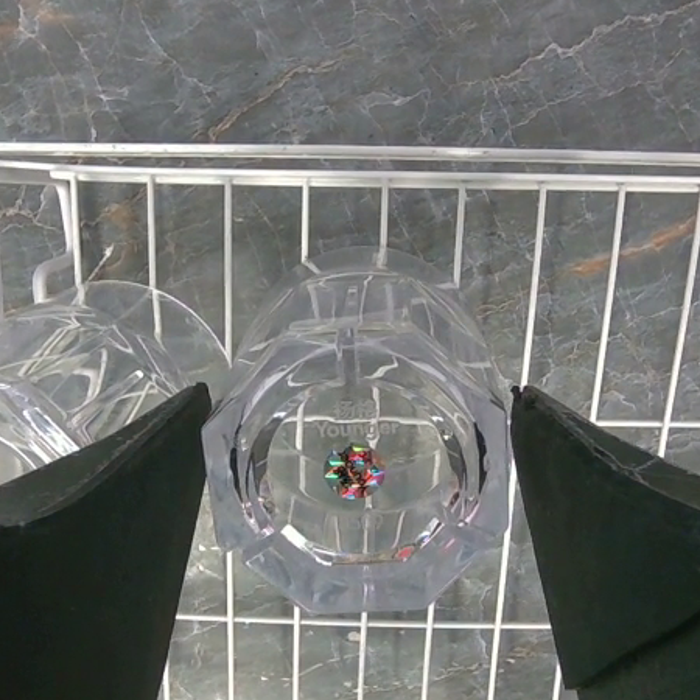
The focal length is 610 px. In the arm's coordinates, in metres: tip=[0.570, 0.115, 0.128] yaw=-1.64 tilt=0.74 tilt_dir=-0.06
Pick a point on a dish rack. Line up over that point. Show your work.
Dish rack: at (462, 181)
Where the gripper would land: (359, 406)
Gap right in the picture ≈ 0.033 m
Gap up in the picture ≈ 0.059 m
Picture right, in the arm's axes = (cos(yaw), sin(yaw)) = (cos(-1.64), sin(-1.64)) = (-0.069, -0.998)
Picture up, in the arm's axes = (-sin(yaw), cos(yaw)) = (0.998, -0.069)
Move = gap right * picture right + gap up * picture up = 0.033 * (-0.069, -0.998) + 0.059 * (0.998, -0.069) = (0.057, -0.037) m
Goal = tip + move = (0.570, 0.115) + (0.057, -0.037) = (0.627, 0.078) m
Length of the move = sqrt(0.057^2 + (-0.037)^2) = 0.068 m
Already lined up (within 0.02 m)? 0.068 >= 0.02, so no
